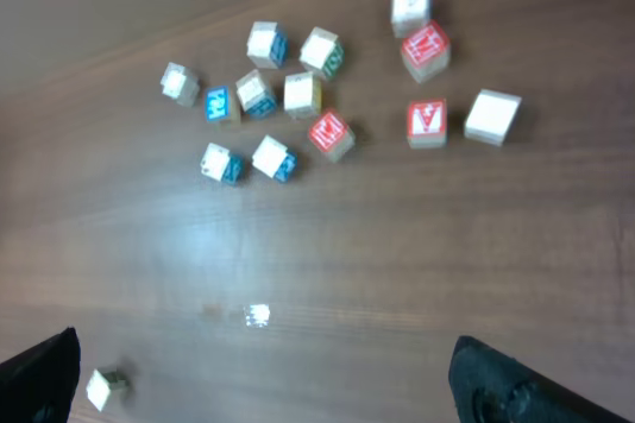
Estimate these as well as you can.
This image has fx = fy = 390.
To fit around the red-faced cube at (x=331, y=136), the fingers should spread 1.6 inches.
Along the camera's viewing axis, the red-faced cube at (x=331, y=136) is 14.6 inches out.
